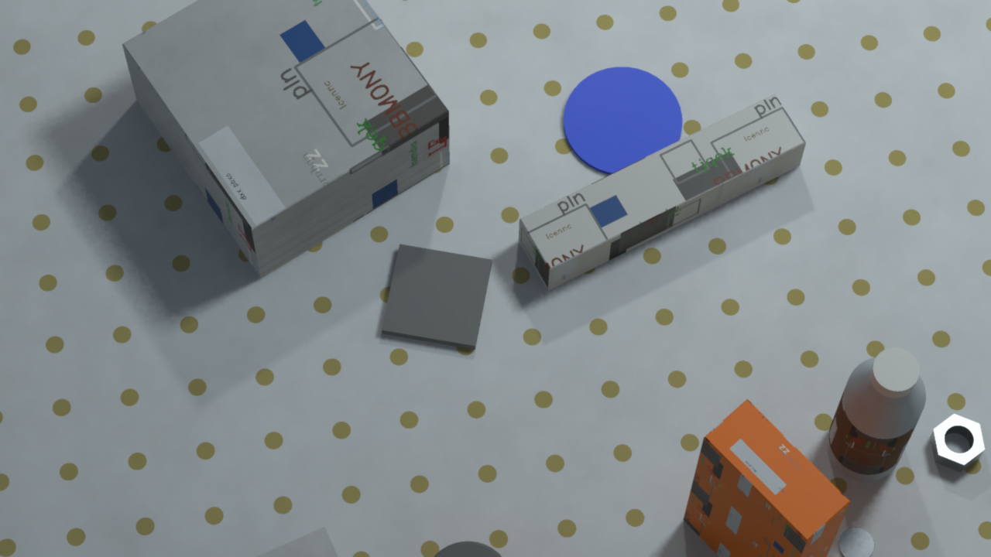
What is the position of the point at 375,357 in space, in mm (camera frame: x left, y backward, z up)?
(84, -1895, -56)

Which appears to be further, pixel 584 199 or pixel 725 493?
pixel 584 199

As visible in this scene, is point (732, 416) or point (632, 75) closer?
point (732, 416)

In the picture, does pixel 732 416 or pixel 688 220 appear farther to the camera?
pixel 688 220

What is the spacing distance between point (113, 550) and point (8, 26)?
0.412 metres

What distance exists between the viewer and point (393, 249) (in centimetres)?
192.6

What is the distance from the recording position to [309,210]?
6.122 feet

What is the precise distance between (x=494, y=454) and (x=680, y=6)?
376 millimetres

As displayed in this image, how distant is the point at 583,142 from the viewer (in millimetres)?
1955

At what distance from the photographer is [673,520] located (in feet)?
6.077

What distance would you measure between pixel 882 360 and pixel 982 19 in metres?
0.378

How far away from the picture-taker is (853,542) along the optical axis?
1.845m

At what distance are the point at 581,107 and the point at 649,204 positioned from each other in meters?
0.110

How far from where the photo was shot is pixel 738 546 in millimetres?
1788

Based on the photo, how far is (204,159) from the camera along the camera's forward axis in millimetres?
1853

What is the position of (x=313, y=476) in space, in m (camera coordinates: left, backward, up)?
(0.125, -1.862, -0.136)

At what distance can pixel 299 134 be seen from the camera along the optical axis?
1.861 m
